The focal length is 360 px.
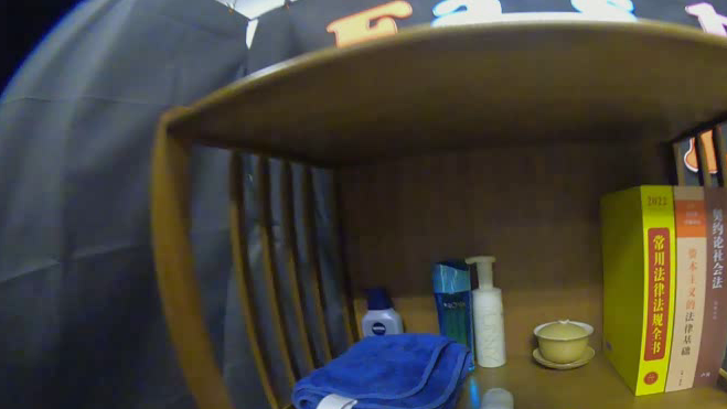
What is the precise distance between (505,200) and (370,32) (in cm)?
91.2

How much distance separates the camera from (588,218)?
1.610 feet

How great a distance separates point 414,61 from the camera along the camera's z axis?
0.936 feet

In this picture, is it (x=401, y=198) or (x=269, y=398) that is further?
(x=401, y=198)

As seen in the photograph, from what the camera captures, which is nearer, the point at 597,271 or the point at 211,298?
the point at 597,271

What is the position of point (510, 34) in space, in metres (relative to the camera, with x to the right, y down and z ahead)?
(0.093, -0.154, 0.230)

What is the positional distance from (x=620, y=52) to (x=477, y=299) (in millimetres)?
436

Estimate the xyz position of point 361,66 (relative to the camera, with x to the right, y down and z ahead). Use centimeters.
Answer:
(-1.1, -13.6, 29.3)

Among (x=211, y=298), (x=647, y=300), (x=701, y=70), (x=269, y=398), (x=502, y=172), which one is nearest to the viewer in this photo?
(x=701, y=70)

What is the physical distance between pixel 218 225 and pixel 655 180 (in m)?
1.075

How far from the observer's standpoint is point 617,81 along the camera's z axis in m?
0.273

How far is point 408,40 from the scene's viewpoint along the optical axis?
0.251 m

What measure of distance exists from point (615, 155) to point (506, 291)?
320mm

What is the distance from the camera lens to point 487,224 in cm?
56.0

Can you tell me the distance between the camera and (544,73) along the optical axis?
0.944ft

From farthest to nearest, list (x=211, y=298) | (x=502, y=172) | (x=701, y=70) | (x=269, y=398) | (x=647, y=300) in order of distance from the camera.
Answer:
(x=211, y=298)
(x=502, y=172)
(x=269, y=398)
(x=647, y=300)
(x=701, y=70)

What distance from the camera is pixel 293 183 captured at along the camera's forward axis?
56.8cm

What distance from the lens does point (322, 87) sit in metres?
0.330

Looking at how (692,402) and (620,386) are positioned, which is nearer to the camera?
(692,402)

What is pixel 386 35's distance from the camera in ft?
0.833

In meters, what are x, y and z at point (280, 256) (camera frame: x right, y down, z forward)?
(-0.121, 0.078, 0.511)

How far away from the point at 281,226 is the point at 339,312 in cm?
21.9

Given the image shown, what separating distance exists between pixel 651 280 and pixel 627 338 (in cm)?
11.8
